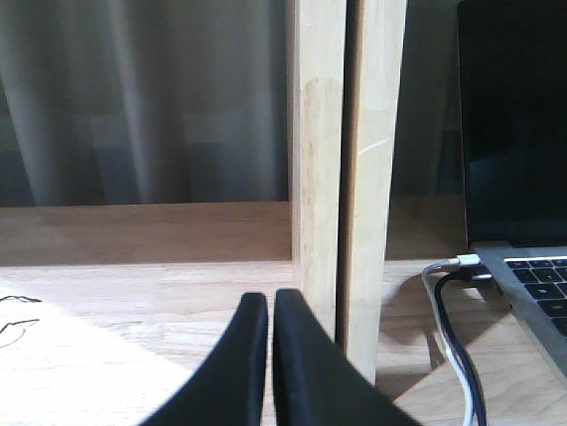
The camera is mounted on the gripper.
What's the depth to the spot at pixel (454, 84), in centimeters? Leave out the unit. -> 53.8
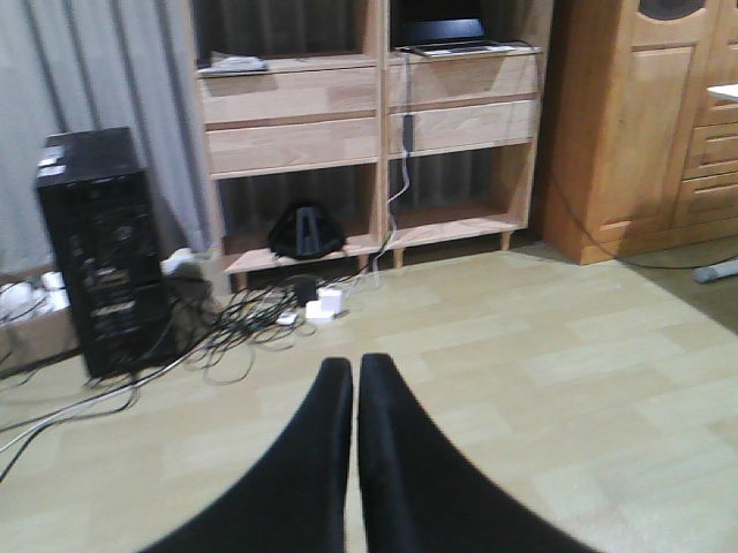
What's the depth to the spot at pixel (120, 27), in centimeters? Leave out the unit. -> 189.2
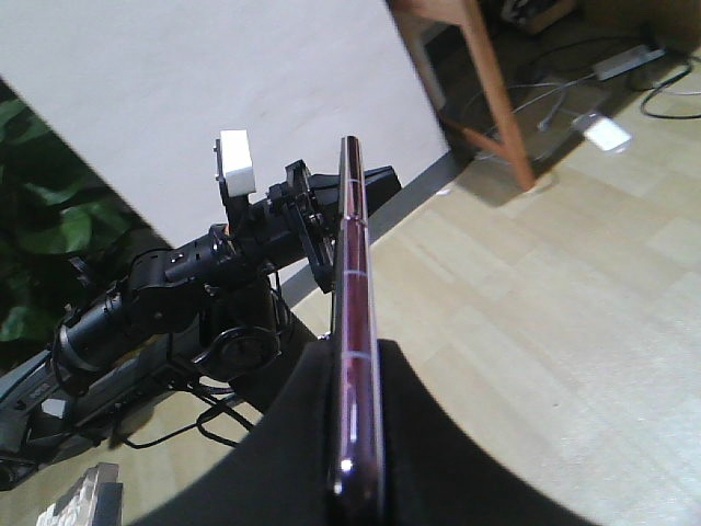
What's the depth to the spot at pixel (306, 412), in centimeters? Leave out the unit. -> 8.4
